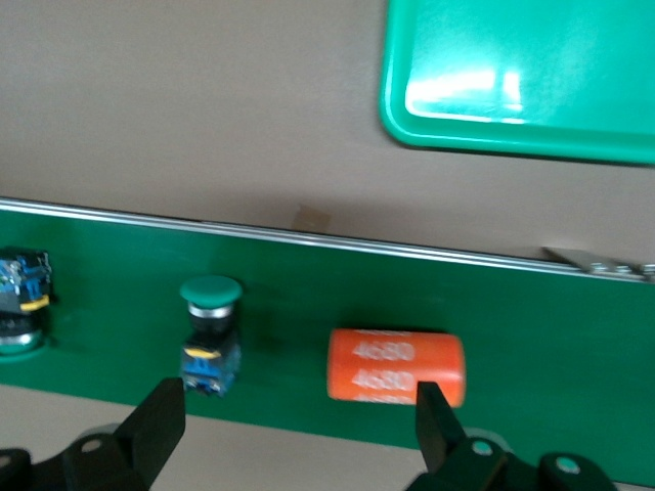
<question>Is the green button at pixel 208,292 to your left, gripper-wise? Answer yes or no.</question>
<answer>Yes.</answer>
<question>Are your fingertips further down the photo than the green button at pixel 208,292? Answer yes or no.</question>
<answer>Yes.</answer>
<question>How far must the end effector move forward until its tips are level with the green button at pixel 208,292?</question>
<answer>101 mm.</answer>
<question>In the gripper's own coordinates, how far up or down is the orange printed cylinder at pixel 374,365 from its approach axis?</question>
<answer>Down by 22 mm.</answer>
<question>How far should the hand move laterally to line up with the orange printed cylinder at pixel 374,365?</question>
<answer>Right by 38 mm.</answer>
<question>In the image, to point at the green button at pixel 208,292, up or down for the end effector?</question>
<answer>Up.</answer>
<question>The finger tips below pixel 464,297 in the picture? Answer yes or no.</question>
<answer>Yes.</answer>
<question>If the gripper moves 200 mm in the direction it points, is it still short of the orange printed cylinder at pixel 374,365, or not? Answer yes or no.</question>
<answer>No.</answer>
